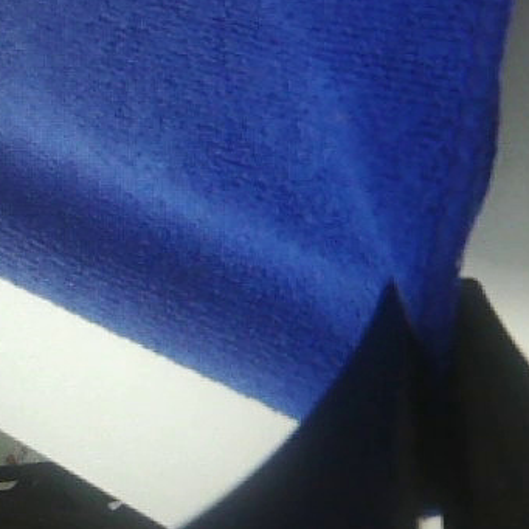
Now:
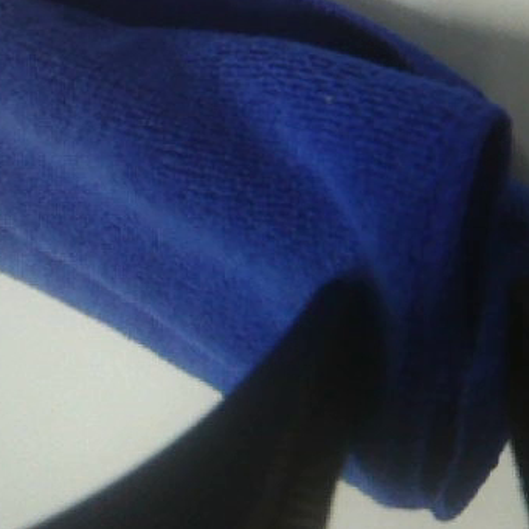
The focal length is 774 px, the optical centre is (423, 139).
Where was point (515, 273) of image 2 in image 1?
moved
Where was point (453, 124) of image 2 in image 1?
moved
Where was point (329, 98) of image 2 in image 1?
moved
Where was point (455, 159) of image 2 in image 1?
moved
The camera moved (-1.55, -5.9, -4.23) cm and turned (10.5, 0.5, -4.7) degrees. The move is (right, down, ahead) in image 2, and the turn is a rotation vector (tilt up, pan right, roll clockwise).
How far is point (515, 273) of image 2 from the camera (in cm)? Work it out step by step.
Match in image 1: it moved, so can't triangulate
Depth by eye ≈ 11.3 cm
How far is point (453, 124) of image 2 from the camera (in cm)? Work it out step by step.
Match in image 1: it moved, so can't triangulate
Depth by eye ≈ 9.4 cm
